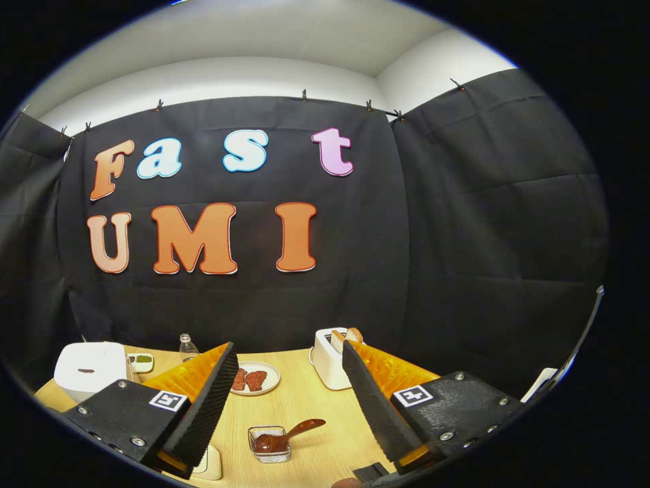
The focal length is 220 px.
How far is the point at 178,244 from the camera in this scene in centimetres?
69.5

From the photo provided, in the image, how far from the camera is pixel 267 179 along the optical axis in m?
0.804

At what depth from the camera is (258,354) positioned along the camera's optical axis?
72.4cm

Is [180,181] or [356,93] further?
[356,93]

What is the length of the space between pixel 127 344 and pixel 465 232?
5.315ft

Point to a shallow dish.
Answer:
(143,363)

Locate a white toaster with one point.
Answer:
(329, 363)

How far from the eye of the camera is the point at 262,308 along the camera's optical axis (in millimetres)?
802

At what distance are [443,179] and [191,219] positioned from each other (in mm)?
1064

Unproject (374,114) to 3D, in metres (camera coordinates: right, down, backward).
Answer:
(0.310, -0.799, -0.983)

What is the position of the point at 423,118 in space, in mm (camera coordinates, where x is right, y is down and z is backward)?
(545, -714, -856)

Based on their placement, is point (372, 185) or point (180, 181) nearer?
point (180, 181)

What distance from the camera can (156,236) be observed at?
26.30 inches

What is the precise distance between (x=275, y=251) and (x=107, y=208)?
82.3cm

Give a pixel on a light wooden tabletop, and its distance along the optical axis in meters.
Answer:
[297,400], 0.454 meters

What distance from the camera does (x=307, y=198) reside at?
0.857 metres

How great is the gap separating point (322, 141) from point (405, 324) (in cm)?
103.8

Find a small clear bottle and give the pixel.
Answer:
(187, 347)

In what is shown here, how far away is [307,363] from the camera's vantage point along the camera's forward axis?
66.9cm

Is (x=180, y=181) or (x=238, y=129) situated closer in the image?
(x=180, y=181)

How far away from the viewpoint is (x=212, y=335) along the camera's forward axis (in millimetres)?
741

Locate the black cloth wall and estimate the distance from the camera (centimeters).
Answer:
[460, 224], 75.2 centimeters
